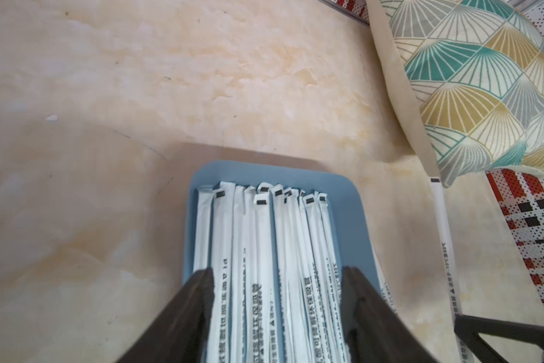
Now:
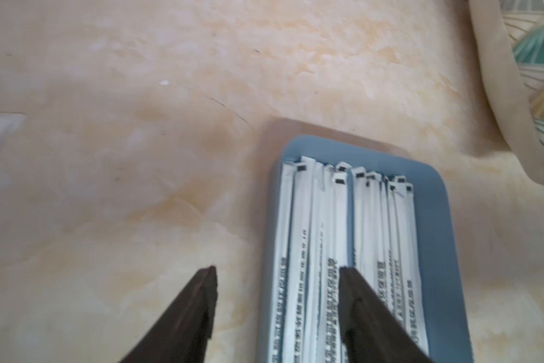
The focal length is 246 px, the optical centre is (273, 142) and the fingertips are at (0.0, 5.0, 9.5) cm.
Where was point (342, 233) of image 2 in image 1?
[266, 255]
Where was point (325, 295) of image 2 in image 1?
[251, 324]
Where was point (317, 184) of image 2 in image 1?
[238, 209]
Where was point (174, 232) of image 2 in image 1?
[63, 290]
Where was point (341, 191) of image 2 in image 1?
[263, 212]
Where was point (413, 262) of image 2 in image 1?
[335, 272]
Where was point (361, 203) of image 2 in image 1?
[281, 221]
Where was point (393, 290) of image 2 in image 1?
[321, 303]
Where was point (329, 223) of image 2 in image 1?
[252, 247]
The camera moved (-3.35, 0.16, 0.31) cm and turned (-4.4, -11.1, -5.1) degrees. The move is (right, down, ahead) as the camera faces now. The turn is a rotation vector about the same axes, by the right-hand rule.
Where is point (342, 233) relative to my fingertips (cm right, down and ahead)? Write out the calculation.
In image 1: (266, 255)
Lens distortion: small
With the camera's turn undone = (266, 255) rotated by (4.4, 11.1, 5.1) degrees = (304, 235)
Shift in x = 304 - 342 = -38 px
Pixels from centre = 304 - 273 = 31 px
Depth = (focal length · move right - pixels from centre · move ahead) / shift = (246 · (-3.35) - 31 · 0.31) / (-38) = (-824.1 - 9.61) / (-38) = -833.71 / (-38) = 21.9 cm
Right of the camera ≈ 6.1 cm
Down from the camera ≈ 7.6 cm
Offset = (right, down, depth) - fingertips = (6.1, 7.6, 21.9) - (0.0, 5.0, 9.5) = (6.1, 2.6, 12.4) cm
Is that point where the fingertips would close? no
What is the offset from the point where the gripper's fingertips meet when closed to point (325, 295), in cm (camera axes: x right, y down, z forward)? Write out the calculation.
In image 1: (251, 324)
Lens distortion: small
With the camera's turn undone = (251, 324) rotated by (4.4, 11.1, 5.1) degrees = (284, 295)
Shift in x = 284 - 325 = -41 px
Pixels from centre = 284 - 273 = 11 px
Depth = (focal length · move right - pixels from centre · move ahead) / shift = (246 · (-3.35) - 11 · 0.31) / (-41) = (-824.1 - 3.41) / (-41) = -827.51 / (-41) = 20.2 cm
Right of the camera ≈ 4.2 cm
Down from the camera ≈ 11.8 cm
Offset = (right, down, depth) - fingertips = (4.2, 11.8, 20.2) - (0.0, 5.0, 9.5) = (4.2, 6.8, 10.7) cm
Is that point where the fingertips would close? no
